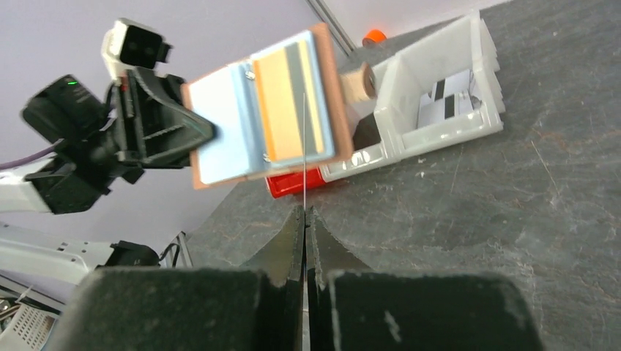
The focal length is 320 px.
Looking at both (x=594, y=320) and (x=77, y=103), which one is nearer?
(x=594, y=320)

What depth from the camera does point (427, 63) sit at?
1.528ft

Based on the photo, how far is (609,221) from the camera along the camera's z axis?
8.98 inches

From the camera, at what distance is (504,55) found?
1.430 ft

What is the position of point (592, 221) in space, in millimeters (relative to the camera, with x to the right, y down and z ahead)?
(213, 34, 235)

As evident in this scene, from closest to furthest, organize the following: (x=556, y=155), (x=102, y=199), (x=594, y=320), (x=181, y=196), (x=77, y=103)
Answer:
(x=594, y=320)
(x=556, y=155)
(x=77, y=103)
(x=102, y=199)
(x=181, y=196)

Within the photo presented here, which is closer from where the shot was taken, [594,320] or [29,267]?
[594,320]

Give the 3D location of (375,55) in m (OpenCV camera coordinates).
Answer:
(0.161, -0.292, 0.764)

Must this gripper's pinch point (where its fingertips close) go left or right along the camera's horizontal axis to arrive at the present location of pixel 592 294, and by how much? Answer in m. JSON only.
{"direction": "right", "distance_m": 0.189}

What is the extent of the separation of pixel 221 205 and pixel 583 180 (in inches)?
26.88

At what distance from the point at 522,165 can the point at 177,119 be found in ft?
1.09

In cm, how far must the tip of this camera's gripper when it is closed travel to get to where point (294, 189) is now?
37.0

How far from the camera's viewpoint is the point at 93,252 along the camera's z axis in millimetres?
484

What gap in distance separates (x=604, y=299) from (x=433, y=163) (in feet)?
0.69

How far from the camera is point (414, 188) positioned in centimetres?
38.1

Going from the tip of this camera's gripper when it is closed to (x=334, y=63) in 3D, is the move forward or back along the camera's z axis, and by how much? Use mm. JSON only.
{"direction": "forward", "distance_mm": 80}

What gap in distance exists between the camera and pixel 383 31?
823 mm

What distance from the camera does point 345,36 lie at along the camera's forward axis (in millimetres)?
936

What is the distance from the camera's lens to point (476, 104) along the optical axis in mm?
390

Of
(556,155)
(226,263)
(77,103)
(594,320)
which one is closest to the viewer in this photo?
(594,320)

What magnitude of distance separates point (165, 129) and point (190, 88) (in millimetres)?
46

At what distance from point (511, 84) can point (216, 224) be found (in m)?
0.61

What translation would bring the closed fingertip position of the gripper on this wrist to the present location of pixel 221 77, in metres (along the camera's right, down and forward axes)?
(-0.074, -0.103, 0.125)

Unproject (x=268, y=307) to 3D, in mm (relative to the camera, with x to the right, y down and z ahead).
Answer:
(-5, 16, 39)

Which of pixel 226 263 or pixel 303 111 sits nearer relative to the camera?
pixel 303 111

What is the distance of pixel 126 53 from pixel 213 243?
428mm

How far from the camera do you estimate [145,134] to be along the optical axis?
30.2 centimetres
